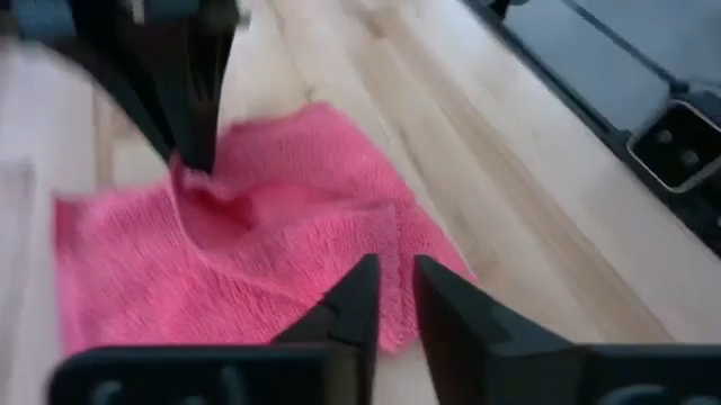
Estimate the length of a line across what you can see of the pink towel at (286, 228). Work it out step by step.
Real size: about 20.1 cm
Opposite edges: (57, 230), (438, 227)
Size in the image = sqrt((438 - 57)^2 + (230 - 227)^2) = 381 px
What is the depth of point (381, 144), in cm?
25.0
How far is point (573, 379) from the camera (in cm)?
3.7
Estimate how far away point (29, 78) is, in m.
0.274
